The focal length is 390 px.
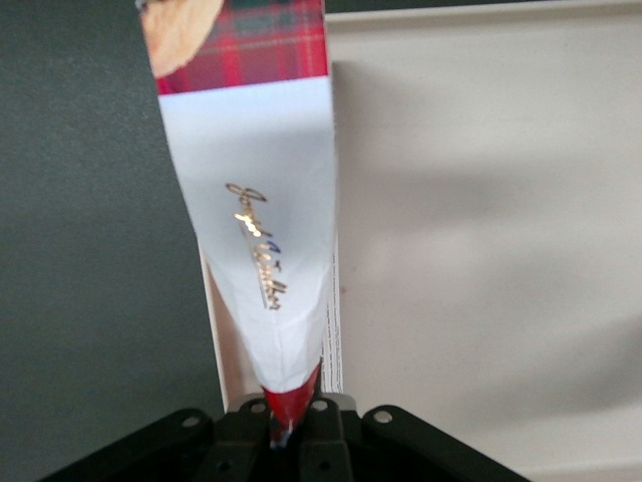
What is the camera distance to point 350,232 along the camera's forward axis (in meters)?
0.205

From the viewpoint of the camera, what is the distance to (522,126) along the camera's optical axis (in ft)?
0.642

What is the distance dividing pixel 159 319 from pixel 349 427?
137 millimetres

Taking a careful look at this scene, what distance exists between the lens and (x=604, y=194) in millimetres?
206

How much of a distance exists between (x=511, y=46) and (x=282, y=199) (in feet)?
0.547

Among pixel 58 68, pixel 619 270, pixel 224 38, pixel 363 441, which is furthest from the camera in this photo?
pixel 619 270

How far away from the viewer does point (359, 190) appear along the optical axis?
7.88 inches

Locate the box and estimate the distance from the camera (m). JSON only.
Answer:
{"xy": [263, 231], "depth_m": 0.087}

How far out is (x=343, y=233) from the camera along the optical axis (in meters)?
0.205

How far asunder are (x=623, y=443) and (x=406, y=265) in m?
0.186

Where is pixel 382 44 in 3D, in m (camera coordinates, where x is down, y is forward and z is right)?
(-0.096, 0.185, 0.028)

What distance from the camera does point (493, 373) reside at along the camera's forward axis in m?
0.229

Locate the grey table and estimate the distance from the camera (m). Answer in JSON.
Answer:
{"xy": [90, 252], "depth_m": 0.199}

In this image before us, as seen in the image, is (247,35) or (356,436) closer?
(247,35)

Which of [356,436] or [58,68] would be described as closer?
[356,436]

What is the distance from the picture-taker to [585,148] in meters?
0.200

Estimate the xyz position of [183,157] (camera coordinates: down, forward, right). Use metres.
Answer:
(-0.019, 0.082, -0.030)

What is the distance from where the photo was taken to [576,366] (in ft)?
0.756

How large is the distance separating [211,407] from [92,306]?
8.6cm
